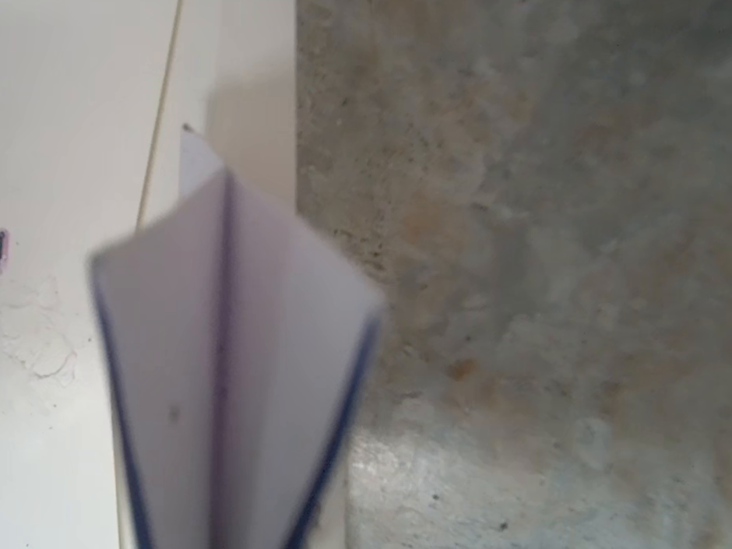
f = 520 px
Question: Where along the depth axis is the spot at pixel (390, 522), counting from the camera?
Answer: ~129 mm.

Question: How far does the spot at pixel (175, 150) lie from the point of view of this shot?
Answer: ~109 mm.

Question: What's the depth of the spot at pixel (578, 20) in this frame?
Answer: ~108 mm.

